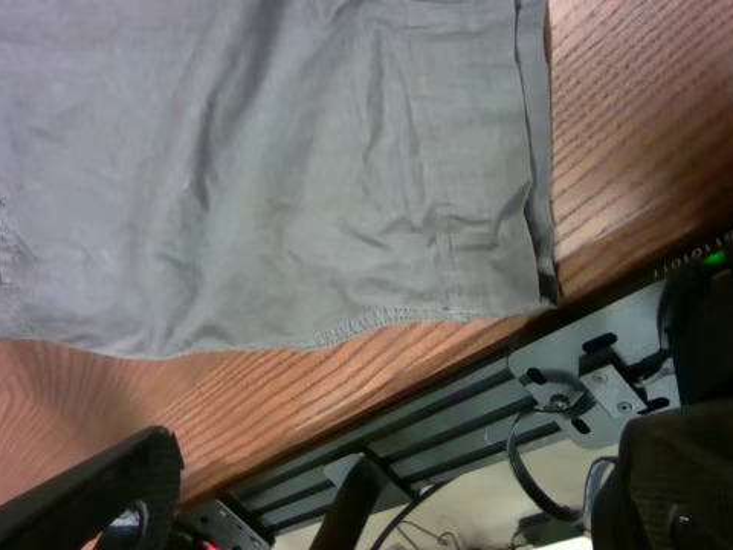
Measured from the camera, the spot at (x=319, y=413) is 358 millimeters away.
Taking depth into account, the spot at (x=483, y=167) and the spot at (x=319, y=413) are 220 millimeters apart.
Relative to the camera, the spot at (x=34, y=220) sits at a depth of 375 millimeters.
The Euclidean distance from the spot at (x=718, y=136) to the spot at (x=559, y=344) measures 108 millimeters.
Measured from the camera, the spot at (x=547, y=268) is 217 millimeters away.
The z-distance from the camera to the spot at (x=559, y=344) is 226 millimeters.
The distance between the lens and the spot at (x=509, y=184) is 218 millimeters.
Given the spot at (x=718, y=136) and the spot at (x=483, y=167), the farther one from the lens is the spot at (x=483, y=167).
